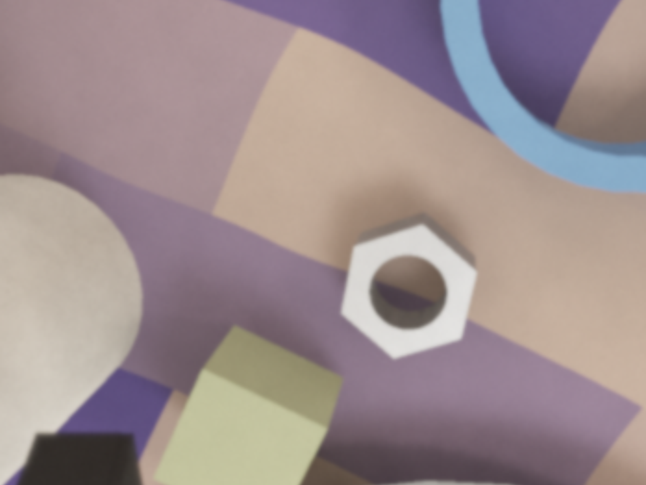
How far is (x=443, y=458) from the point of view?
267 millimetres

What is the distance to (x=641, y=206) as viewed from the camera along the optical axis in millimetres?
243

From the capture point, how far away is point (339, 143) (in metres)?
0.250

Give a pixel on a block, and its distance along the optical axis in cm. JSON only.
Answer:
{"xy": [250, 430], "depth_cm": 23.5}

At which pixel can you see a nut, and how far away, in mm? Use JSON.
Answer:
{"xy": [402, 323], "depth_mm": 248}

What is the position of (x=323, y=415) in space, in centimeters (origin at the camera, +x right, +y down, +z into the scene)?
(0.0, 4.5, 23.8)

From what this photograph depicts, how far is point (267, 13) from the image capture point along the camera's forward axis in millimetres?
245

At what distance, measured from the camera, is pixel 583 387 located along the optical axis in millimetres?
256

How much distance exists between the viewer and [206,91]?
0.827 feet

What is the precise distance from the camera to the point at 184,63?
0.251 metres

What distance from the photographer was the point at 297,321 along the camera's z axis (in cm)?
26.4
